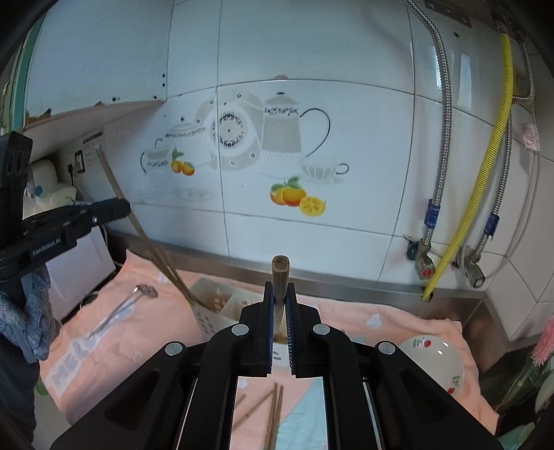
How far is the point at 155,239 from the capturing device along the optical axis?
532mm

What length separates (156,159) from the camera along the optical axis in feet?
1.320

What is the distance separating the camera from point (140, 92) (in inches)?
10.20

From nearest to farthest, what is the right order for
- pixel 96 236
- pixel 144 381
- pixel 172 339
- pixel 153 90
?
pixel 144 381, pixel 153 90, pixel 172 339, pixel 96 236

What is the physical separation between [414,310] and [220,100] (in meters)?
0.569

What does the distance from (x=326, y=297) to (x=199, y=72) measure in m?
0.510

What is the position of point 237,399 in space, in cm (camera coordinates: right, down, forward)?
(-6.9, 28.8, 28.9)

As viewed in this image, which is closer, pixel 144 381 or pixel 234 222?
pixel 144 381

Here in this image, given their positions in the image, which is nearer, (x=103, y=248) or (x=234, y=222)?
(x=234, y=222)

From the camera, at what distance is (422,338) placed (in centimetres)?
34.2

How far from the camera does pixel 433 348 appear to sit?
319 millimetres

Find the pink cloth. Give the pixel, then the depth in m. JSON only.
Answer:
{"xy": [398, 322], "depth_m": 0.374}

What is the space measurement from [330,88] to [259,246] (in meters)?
0.324

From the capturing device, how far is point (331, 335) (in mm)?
69

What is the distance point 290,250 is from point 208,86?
0.354 metres

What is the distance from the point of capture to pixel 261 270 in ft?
1.443

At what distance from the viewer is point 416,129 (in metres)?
0.247

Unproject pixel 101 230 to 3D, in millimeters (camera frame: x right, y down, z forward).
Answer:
(-561, -16, 516)
